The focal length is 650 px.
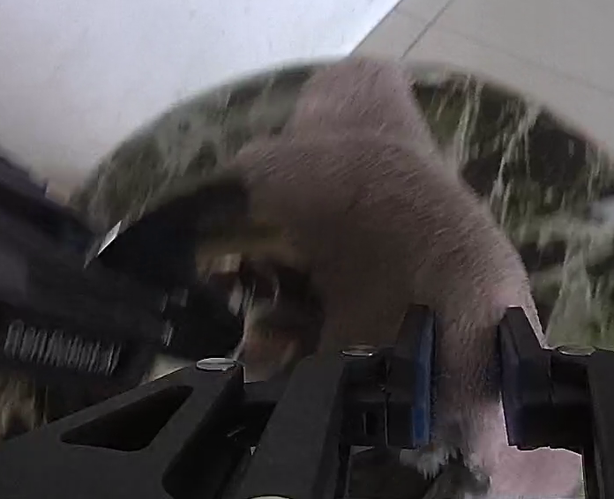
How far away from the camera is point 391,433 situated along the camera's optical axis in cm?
10.3

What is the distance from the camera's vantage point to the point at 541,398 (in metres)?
0.10

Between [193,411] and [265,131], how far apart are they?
0.752 ft

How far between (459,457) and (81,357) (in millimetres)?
85

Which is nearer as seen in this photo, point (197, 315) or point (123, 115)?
point (197, 315)

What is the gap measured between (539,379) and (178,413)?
2.21 inches

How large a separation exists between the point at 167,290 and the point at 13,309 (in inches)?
3.47

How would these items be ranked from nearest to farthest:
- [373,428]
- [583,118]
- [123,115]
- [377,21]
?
1. [373,428]
2. [123,115]
3. [583,118]
4. [377,21]

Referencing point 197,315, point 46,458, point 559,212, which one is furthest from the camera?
point 559,212

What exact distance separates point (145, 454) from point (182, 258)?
142 mm

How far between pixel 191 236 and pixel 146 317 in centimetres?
4.2

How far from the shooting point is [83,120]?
667 mm

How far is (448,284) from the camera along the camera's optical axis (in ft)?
0.46

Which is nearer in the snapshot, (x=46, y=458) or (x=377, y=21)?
(x=46, y=458)

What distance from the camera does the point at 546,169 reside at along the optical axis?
10.28 inches

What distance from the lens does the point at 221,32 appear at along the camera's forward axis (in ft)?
2.52

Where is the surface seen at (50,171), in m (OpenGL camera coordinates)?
(-0.277, 0.074, -0.664)

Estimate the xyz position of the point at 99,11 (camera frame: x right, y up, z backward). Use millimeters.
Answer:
(-218, 227, -610)

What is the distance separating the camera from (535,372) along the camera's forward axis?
0.333 ft

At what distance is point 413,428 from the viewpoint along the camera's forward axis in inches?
4.06

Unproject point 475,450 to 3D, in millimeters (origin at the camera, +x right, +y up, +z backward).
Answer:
(33, -43, -130)

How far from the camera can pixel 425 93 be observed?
293 millimetres

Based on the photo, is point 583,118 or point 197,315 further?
point 583,118
